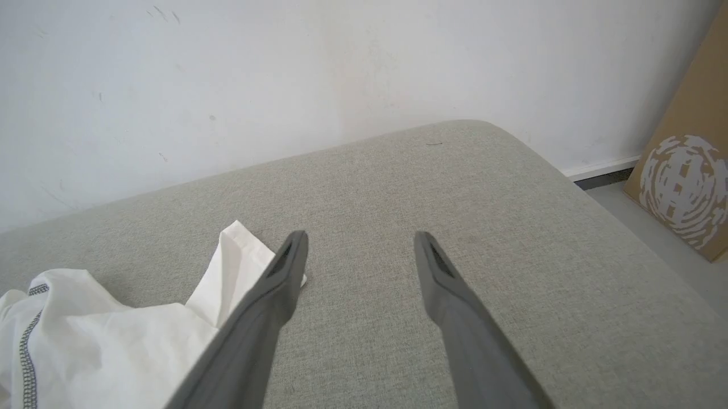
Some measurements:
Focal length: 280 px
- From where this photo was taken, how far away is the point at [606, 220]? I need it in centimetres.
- About 25.1 cm from the camera.
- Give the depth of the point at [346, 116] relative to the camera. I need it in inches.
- 20.3 in or so.
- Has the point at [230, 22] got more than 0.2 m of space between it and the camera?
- yes
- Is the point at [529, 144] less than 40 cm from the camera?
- no
